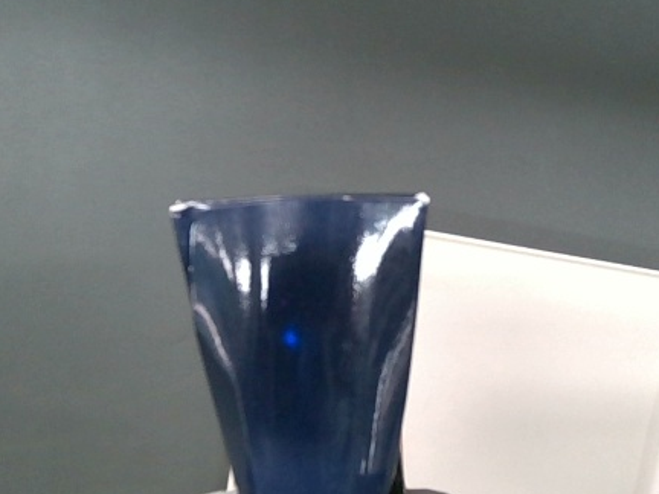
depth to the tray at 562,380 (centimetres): 46.9
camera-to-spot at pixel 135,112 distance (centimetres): 43.1
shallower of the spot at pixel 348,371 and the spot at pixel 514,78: spot at pixel 348,371
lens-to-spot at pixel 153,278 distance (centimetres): 43.9
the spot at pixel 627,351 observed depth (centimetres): 47.1
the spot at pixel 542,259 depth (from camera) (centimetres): 46.2
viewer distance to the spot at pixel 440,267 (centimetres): 45.4
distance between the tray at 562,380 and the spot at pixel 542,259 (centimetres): 10.1
